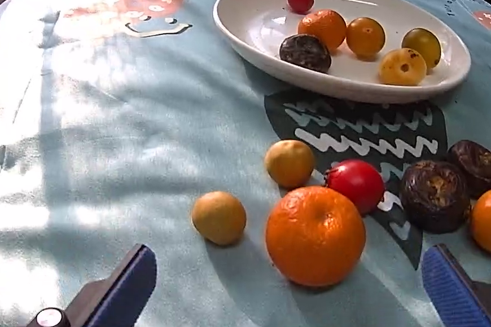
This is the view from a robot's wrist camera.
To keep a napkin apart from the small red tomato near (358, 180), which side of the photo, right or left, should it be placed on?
Left.
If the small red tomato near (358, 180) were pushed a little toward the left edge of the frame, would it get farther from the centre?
No.
